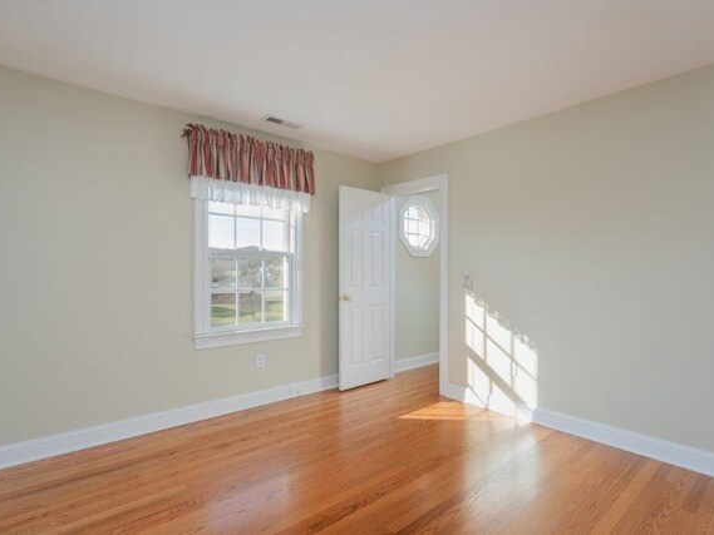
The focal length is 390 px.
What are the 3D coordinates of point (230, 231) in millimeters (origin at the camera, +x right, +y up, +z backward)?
(-1121, 320, -3426)

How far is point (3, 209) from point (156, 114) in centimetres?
121

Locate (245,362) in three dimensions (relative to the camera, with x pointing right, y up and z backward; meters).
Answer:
(-1.00, -0.85, -3.48)

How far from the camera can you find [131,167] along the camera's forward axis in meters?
2.89

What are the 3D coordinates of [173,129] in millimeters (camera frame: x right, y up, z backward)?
(-1463, 1100, -3086)

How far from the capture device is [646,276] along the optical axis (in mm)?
2654

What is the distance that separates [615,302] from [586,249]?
42cm

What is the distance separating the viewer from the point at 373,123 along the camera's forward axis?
336 cm

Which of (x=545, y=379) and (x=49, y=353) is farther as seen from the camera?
(x=545, y=379)

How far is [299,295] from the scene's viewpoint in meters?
3.85

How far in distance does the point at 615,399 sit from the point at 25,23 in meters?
4.23

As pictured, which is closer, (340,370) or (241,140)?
(241,140)

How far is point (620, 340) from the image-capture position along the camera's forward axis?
109 inches

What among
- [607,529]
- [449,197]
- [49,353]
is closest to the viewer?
[607,529]

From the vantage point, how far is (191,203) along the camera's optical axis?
3.18 metres

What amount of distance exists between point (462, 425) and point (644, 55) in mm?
2757

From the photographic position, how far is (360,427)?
306cm

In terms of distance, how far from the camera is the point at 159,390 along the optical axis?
301 cm

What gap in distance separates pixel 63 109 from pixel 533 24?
9.73 ft

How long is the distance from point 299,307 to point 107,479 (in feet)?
6.58

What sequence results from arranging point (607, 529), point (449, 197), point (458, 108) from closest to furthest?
point (607, 529) < point (458, 108) < point (449, 197)

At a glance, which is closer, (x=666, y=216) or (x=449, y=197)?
(x=666, y=216)

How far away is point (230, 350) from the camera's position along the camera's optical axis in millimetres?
3387
